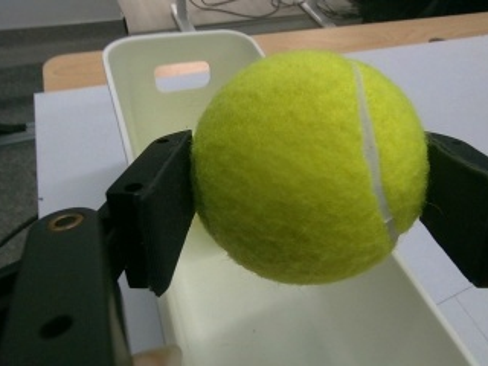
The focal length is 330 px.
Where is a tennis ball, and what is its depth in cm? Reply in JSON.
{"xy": [308, 150], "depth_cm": 7.9}
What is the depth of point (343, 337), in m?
0.192
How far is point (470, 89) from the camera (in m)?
0.414
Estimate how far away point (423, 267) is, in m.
0.246
